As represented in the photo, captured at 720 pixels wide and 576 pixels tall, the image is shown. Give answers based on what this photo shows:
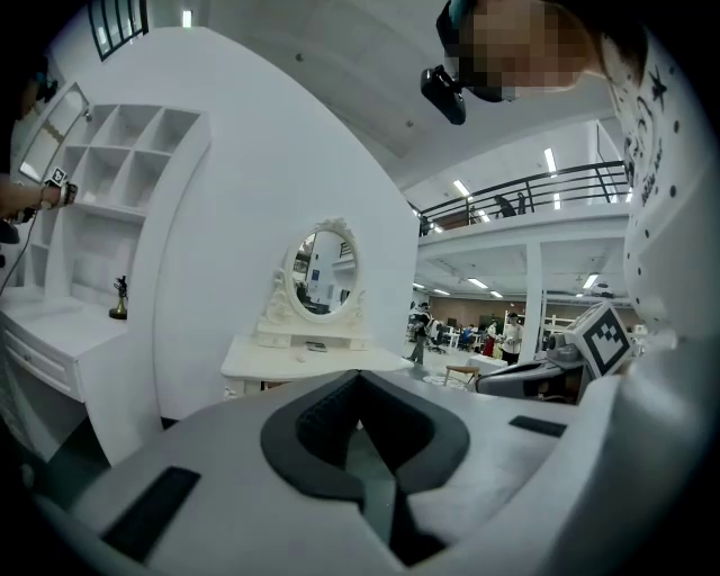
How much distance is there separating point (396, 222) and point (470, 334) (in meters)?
5.746

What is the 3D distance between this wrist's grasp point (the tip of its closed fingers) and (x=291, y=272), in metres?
0.965

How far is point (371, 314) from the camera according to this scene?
133.8 centimetres

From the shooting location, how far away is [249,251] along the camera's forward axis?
87.7 cm

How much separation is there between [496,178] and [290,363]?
6.353 meters

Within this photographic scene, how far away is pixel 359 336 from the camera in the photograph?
1105 millimetres

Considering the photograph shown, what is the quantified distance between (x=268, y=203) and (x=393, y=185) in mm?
1137

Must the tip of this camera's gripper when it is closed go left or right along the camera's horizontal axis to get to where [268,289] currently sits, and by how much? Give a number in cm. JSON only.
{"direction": "left", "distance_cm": 54.7}

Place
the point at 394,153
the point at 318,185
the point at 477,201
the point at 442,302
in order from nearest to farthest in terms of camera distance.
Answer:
the point at 318,185, the point at 477,201, the point at 394,153, the point at 442,302

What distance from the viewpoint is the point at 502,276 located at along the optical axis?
399.9cm

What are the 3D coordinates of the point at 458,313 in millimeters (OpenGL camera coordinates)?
(3893, -974, -6074)

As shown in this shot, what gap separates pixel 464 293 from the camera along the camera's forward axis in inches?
230.51

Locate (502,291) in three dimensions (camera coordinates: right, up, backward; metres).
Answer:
(5.659, -0.136, -5.558)

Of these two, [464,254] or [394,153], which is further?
[394,153]

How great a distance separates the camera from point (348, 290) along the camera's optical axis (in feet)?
4.033

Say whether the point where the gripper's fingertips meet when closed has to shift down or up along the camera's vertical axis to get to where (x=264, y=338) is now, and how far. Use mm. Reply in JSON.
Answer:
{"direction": "down", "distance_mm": 201}

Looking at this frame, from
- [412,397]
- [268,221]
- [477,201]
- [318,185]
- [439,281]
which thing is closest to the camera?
[412,397]

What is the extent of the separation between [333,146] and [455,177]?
504.1 cm

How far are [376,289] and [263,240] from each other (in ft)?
2.903

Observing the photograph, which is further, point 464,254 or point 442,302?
point 442,302

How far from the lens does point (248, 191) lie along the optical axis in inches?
33.24

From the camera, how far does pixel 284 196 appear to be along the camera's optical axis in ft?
3.156

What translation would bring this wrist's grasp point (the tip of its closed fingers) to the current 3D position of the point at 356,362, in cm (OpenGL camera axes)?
(-2.3, -33.6, -73.7)

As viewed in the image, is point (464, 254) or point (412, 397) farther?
point (464, 254)

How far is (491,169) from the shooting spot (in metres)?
3.435

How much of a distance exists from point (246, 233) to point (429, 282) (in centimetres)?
552.6

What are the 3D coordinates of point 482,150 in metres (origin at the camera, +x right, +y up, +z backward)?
(3.041, 3.427, -2.949)
